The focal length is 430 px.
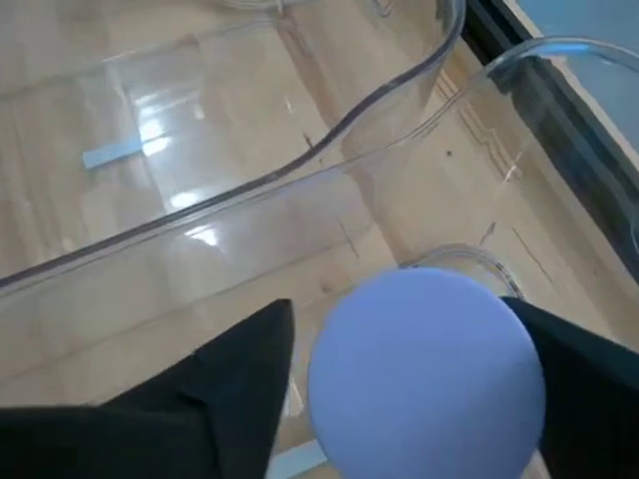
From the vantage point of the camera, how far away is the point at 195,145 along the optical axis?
224mm

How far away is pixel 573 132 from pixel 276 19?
17.7 centimetres

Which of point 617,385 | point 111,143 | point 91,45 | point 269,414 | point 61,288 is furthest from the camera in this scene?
point 91,45

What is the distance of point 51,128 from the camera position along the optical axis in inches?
9.22

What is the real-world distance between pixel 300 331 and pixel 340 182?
74mm

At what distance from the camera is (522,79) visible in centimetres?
21.8

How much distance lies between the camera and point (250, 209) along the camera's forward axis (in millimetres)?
208

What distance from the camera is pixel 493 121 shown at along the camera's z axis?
8.51 inches

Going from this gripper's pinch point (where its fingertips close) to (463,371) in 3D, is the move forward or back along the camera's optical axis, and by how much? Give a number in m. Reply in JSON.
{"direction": "back", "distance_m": 0.034}

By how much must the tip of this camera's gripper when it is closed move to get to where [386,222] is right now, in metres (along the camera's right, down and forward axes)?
(0.010, -0.026, 0.092)

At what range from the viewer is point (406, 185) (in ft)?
0.68

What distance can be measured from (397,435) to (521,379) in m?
0.02

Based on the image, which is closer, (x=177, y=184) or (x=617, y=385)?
(x=617, y=385)

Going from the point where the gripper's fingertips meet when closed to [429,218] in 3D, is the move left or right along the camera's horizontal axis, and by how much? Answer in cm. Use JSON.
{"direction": "right", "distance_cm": 3.0}

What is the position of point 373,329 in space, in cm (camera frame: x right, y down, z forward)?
(1.0, 1.7, 7.9)

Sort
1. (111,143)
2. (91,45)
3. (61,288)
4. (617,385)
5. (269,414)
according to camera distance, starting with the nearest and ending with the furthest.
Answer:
1. (617,385)
2. (269,414)
3. (61,288)
4. (111,143)
5. (91,45)

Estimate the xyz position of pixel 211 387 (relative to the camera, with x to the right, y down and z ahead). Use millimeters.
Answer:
(-15, 22, 64)

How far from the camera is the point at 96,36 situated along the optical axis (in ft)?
0.84

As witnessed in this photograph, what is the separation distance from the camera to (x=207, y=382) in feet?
0.21

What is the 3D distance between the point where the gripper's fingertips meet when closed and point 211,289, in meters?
0.11

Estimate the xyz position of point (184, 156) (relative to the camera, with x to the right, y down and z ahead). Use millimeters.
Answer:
(-67, -41, 222)

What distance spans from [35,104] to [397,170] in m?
0.19

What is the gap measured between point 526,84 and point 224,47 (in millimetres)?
167

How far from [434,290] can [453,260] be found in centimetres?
11.7

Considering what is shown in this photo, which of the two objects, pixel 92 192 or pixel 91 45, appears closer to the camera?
pixel 92 192

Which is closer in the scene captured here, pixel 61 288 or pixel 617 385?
pixel 617 385

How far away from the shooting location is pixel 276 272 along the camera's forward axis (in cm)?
19.5
